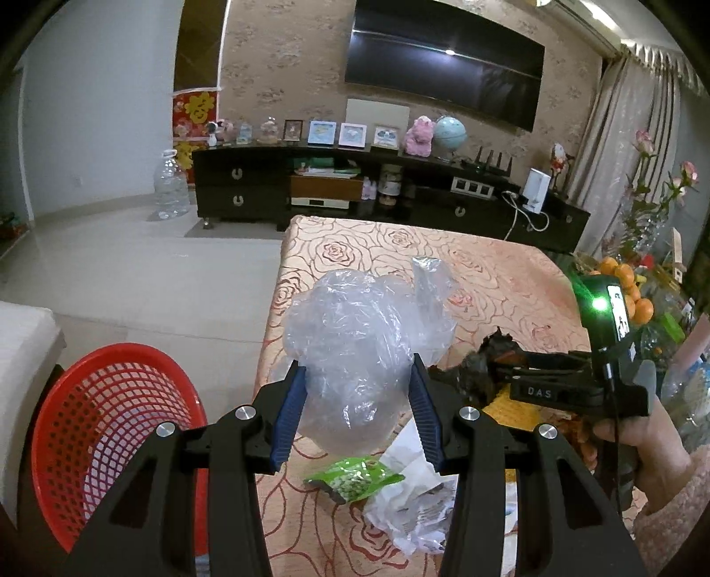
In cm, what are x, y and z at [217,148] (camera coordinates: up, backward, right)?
(69.0, -103.3, -64.4)

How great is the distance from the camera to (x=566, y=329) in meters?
0.379

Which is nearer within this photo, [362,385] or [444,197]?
[362,385]

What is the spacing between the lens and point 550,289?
0.478 m

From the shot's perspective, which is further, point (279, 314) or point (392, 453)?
point (279, 314)

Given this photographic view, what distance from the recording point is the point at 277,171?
1.156 meters

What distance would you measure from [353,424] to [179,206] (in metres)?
1.812

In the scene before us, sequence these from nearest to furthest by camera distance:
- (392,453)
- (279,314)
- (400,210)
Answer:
(392,453) → (279,314) → (400,210)

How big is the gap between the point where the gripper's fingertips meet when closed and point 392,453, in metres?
0.130

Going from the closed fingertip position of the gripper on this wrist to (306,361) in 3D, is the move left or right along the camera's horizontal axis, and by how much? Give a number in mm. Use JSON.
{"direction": "left", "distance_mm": 19}

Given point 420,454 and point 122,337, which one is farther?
point 122,337

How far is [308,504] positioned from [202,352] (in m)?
0.701

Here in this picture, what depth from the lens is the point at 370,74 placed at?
43.49 inches

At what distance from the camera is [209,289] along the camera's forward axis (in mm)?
950

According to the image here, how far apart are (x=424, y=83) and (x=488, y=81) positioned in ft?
1.377

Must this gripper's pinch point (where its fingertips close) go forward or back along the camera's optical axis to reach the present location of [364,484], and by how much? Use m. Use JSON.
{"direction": "forward", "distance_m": 0.033}

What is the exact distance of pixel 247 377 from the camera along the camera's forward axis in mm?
693

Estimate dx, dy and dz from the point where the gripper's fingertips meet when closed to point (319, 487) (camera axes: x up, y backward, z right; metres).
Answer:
(-0.118, -0.048, -0.028)

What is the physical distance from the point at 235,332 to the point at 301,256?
50.2 cm

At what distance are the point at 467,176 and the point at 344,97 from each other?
837 millimetres

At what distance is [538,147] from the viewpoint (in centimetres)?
144.3

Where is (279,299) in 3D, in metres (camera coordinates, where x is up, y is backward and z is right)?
(-0.006, -0.353, -0.099)

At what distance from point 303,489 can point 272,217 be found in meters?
1.293

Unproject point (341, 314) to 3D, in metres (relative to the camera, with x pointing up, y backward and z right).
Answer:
(-0.007, -0.101, -0.005)

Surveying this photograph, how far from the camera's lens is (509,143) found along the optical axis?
4.741 feet

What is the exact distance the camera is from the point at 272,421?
7.2 centimetres

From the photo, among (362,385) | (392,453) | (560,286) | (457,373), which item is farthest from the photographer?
(560,286)
